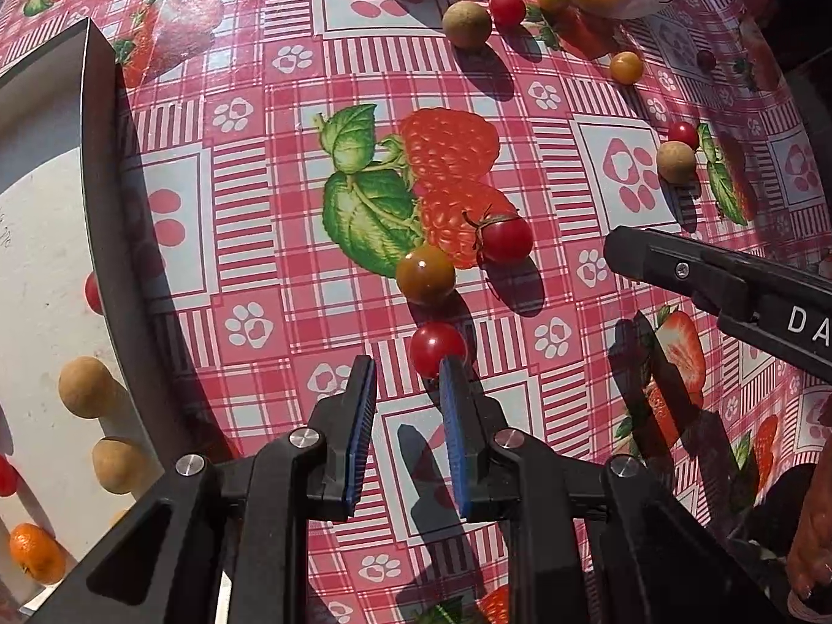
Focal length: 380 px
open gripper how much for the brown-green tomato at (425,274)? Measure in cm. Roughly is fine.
About 2 cm
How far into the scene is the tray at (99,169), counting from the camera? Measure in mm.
About 114 mm
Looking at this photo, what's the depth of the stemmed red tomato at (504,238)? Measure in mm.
About 144 mm
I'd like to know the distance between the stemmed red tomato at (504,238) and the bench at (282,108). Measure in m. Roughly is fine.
About 0.11 m
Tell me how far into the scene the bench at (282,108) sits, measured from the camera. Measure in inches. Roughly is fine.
About 6 in
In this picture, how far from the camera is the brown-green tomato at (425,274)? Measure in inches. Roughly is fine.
About 5 in
